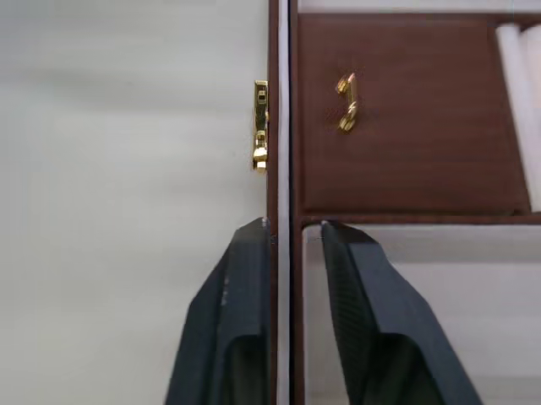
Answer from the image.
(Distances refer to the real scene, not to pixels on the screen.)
- What distance is there between the spot at pixel (269, 141) and the spot at pixel (222, 263)?
- 2.1 inches
- What's the spatial distance between the spot at pixel (301, 255) and the spot at pixel (471, 222)?
- 2.1 inches
- What's the length of the vector from the spot at pixel (350, 135) to the spot at pixel (505, 168)?
- 2.1 inches
- please estimate depth for the spot at pixel (346, 346)
- 2.9 inches
- Given 10 inches, is the spot at pixel (350, 135) nearer the camera than that?
- Yep
- Is the gap between the camera and the spot at pixel (505, 168) smaller than 3.3 inches?
- Nope
- what is distance of the spot at pixel (269, 141) to the camera
- 4.5 inches
- Who's farther from the camera here, the spot at pixel (222, 263) or the spot at pixel (471, 222)?
- The spot at pixel (471, 222)
